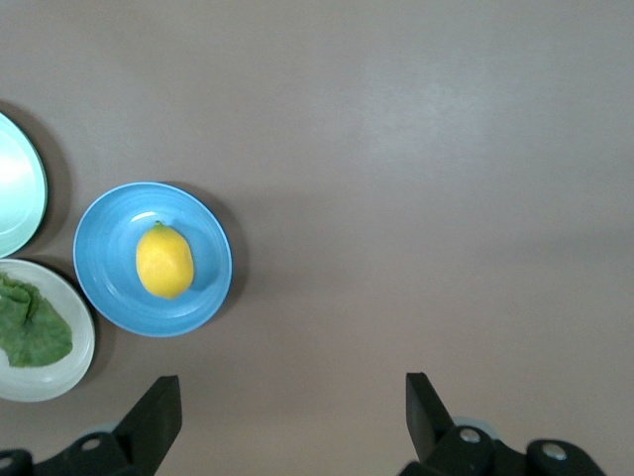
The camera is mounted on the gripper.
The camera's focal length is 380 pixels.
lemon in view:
Yes.
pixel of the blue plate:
(x=109, y=292)
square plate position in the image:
Square plate not found.
